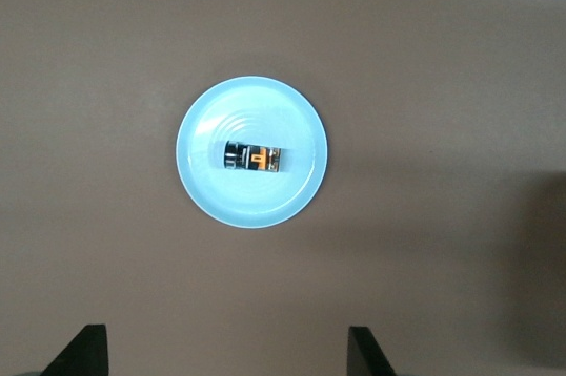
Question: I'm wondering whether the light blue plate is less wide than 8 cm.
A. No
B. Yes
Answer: A

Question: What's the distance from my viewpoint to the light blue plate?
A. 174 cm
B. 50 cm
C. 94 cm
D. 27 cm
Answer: B

